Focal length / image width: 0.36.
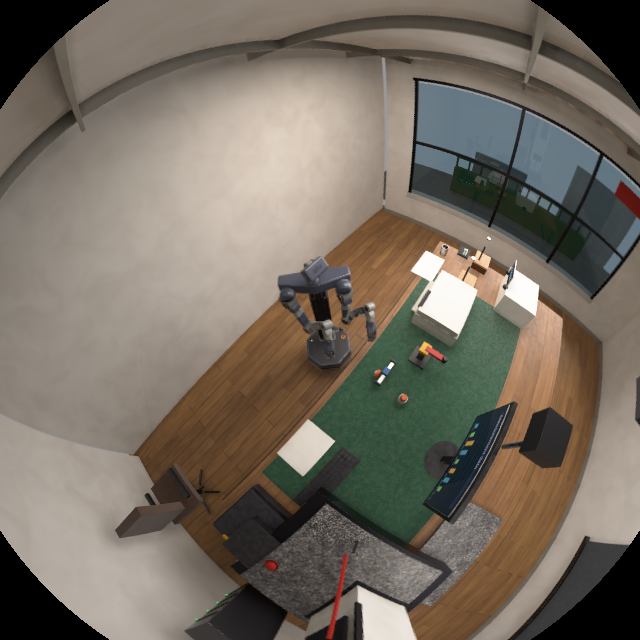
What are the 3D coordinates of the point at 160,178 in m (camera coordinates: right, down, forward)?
(-1.253, -1.111, 1.266)

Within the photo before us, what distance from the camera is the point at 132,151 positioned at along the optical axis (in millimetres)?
948

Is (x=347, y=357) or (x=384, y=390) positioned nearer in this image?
(x=384, y=390)

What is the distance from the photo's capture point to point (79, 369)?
4.272 feet

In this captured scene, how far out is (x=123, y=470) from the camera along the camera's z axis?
1722 millimetres

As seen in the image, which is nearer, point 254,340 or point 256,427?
point 256,427

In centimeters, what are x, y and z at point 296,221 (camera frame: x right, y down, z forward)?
(-30.2, -126.7, 277.7)

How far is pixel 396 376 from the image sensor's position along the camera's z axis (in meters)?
1.807

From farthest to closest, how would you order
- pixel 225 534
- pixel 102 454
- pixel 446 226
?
pixel 446 226
pixel 102 454
pixel 225 534

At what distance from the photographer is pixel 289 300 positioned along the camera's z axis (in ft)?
5.452

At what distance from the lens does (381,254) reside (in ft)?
11.816

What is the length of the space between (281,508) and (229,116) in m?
3.198

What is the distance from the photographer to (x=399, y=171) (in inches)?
131.50

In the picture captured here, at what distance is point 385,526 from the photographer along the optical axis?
3.855 ft

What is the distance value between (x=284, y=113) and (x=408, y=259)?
279.0 cm

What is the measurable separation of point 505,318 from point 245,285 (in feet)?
9.919

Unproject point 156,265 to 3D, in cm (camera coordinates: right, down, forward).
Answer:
(-145.4, -48.5, 165.7)

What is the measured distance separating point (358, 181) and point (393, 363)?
2973mm

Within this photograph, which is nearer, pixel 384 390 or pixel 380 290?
pixel 384 390

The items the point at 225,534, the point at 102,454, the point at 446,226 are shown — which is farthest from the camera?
the point at 446,226

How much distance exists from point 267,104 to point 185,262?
174.7 centimetres

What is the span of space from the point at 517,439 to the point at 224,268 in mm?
3353

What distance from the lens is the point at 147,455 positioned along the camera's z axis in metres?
2.248
